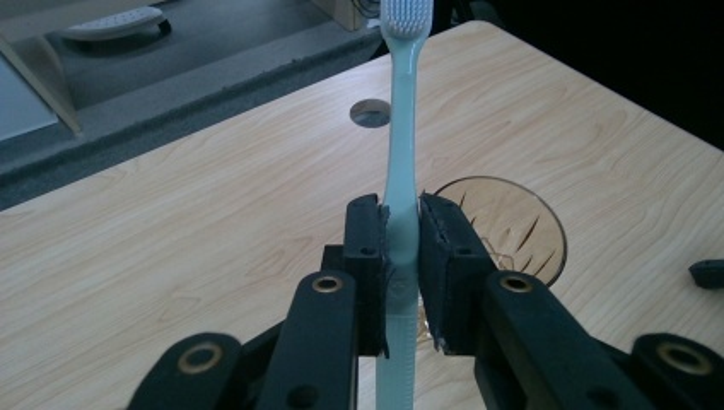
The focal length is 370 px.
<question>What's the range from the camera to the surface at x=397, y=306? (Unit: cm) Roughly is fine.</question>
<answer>10 centimetres</answer>
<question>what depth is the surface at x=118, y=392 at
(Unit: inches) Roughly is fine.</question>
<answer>10 inches</answer>
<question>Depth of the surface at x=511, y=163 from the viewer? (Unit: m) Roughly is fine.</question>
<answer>0.36 metres</answer>
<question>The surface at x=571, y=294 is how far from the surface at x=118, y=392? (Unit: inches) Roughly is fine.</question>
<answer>13 inches</answer>
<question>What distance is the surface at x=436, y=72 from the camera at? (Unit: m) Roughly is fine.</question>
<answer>0.46 metres</answer>
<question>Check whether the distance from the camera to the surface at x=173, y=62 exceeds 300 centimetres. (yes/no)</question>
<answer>no</answer>
